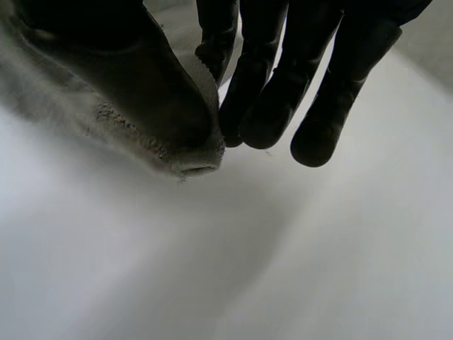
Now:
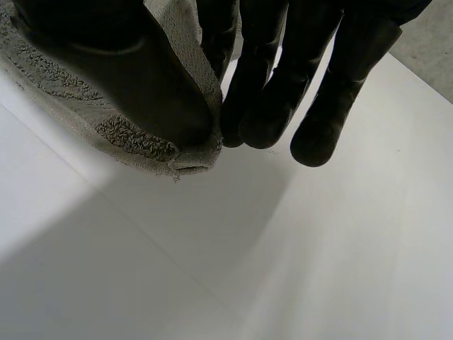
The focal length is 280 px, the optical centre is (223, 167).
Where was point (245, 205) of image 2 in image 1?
[275, 213]
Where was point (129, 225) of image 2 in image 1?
[198, 215]
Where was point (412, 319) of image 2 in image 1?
[399, 318]
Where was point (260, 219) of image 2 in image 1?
[285, 224]
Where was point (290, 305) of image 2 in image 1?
[298, 285]
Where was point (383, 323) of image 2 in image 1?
[371, 314]
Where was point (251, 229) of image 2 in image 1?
[277, 230]
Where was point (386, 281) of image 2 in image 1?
[382, 286]
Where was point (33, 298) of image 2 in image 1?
[145, 248]
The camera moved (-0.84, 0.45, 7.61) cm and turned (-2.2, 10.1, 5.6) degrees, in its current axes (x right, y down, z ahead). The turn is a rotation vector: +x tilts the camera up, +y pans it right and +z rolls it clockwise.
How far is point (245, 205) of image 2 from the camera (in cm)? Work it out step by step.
In image 1: (275, 213)
Lens distortion: small
Without the rotation = (275, 213) rotated by (2.2, -10.1, -5.6) degrees = (229, 199)
Shift in x = 229 − 245 = -16 px
Pixels from centre = 229 − 223 = 6 px
Depth = (focal length × move right − pixels from centre × move ahead) / shift = (280 × (-0.84) − 6 × 7.61) / (-16) = (-235.2 − 45.66) / (-16) = -280.86 / (-16) = 17.6 cm
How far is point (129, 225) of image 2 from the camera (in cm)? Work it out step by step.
In image 1: (198, 215)
Lens distortion: small
Without the rotation = (198, 215) rotated by (2.2, -10.1, -5.6) degrees = (152, 210)
Shift in x = 152 − 129 = 23 px
Pixels from centre = 152 − 223 = -71 px
Depth = (focal length × move right − pixels from centre × move ahead) / shift = (280 × (-0.84) − (-71) × 7.61) / 23 = (-235.2 − (-540.31)) / 23 = 305.11 / 23 = 13.3 cm
